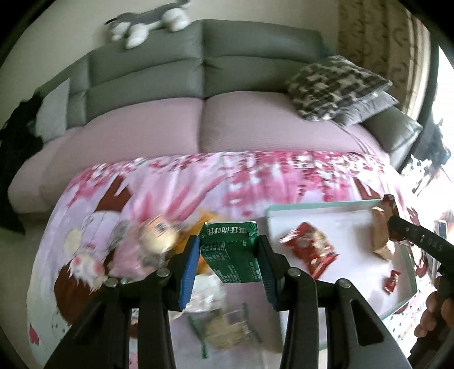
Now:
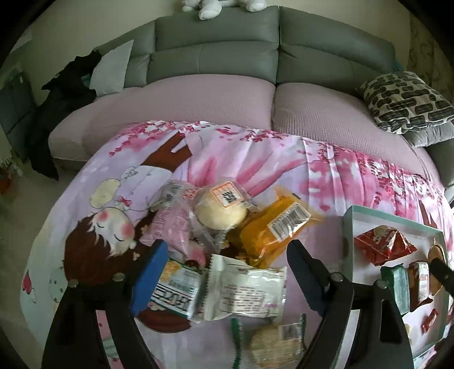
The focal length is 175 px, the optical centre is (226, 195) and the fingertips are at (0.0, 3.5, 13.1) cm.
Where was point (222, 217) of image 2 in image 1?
[158, 244]
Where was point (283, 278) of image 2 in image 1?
[217, 278]
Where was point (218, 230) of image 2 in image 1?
[158, 254]
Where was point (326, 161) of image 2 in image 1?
[246, 170]
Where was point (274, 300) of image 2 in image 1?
[215, 296]
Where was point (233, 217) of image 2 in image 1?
[167, 241]
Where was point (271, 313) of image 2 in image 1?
[216, 306]
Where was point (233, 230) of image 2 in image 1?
[170, 251]
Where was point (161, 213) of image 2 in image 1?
[118, 250]
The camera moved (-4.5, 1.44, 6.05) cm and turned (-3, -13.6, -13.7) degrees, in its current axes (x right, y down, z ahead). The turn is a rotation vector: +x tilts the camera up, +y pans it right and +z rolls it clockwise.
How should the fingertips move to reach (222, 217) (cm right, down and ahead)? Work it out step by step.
Match in image 1: (158, 244)
Lens distortion: too large to triangulate
Depth ≈ 17.3 cm
Right of the camera = (x - centre x) × depth / focal length = (222 - 226) × 17.3 / 175 = -0.4 cm
Down from the camera = (y - centre y) × depth / focal length = (217 - 195) × 17.3 / 175 = 2.2 cm
From the fingertips = (right, down, depth) - fingertips = (-0.4, 2.2, 17.3) - (0.0, 3.5, 13.1) = (-0.4, -1.3, 4.2) cm
Is that point where the fingertips would close? no
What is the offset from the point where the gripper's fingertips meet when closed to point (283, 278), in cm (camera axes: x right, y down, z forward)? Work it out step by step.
Match in image 1: (217, 278)
Lens distortion: too large to triangulate
Depth ≈ 15.7 cm
Right of the camera ≈ 5.8 cm
Down from the camera ≈ 8.5 cm
From the fingertips = (right, down, depth) - fingertips = (5.8, 8.5, 15.7) - (0.0, 3.5, 13.1) = (5.8, 5.0, 2.6) cm
Is that point where the fingertips would close? no
